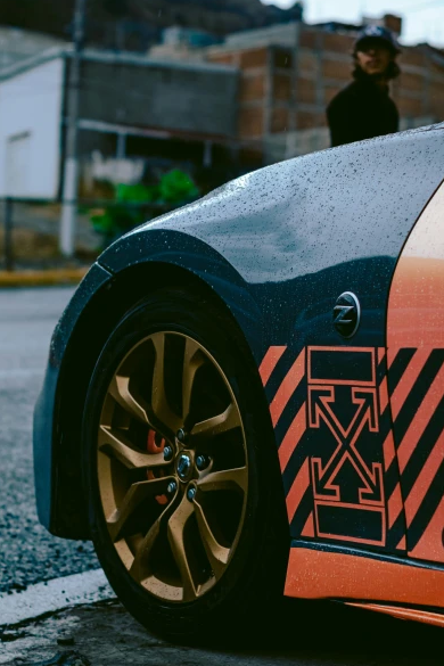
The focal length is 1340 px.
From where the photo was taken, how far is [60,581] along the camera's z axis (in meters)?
3.88

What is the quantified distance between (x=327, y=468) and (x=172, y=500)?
52 cm

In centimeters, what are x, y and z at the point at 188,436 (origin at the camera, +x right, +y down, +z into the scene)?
(-8, 24, 310)

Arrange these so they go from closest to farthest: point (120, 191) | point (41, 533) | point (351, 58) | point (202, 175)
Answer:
point (41, 533), point (351, 58), point (120, 191), point (202, 175)

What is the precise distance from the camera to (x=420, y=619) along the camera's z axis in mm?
2531

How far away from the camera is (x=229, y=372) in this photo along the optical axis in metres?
2.97

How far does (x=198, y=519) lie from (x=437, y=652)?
638mm

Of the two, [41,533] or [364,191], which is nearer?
[364,191]

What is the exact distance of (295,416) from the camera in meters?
2.80

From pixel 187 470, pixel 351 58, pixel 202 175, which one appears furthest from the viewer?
pixel 202 175

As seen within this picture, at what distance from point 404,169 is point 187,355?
2.25 ft

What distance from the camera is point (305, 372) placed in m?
2.78

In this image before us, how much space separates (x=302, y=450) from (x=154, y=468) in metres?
0.52

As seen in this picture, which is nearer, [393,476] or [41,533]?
[393,476]

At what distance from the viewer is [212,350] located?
303cm

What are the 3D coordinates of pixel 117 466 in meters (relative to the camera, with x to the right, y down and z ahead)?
(-0.26, 0.33, 3.30)

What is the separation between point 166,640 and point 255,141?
55.6 metres

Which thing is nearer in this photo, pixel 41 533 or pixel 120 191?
pixel 41 533

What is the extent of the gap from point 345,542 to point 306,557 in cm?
11

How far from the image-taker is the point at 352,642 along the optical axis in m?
3.19

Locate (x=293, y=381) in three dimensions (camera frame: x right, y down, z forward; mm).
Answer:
(149, 103, 2812)

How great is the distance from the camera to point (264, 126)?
191 feet

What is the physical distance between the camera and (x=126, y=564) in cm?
323
